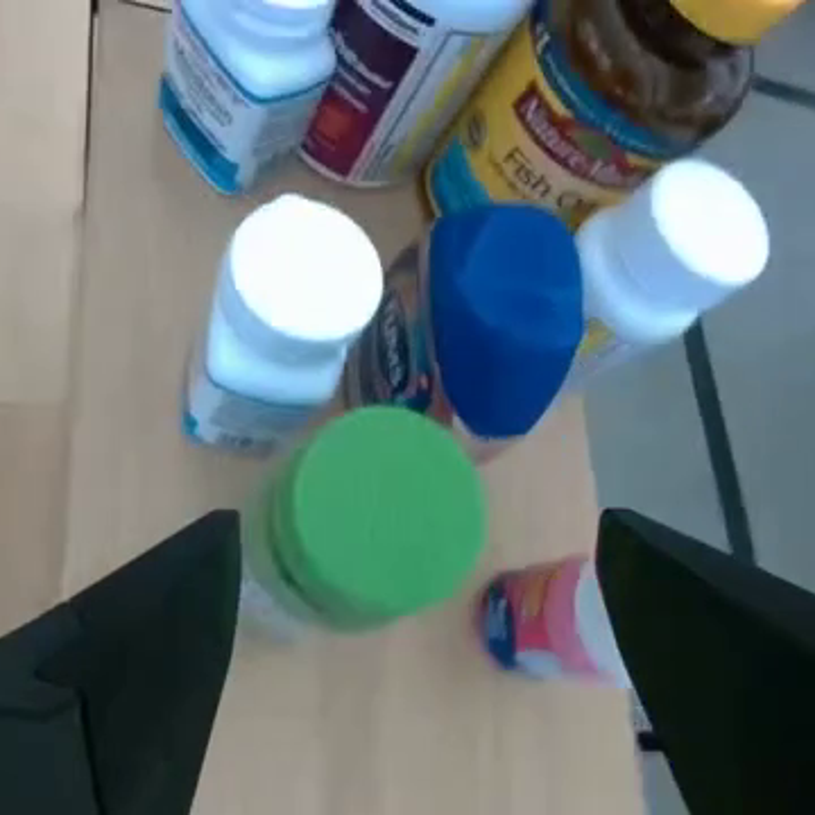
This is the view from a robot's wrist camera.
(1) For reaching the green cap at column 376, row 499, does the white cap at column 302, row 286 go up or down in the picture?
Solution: down
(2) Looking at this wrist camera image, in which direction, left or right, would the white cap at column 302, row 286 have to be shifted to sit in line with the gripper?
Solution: right
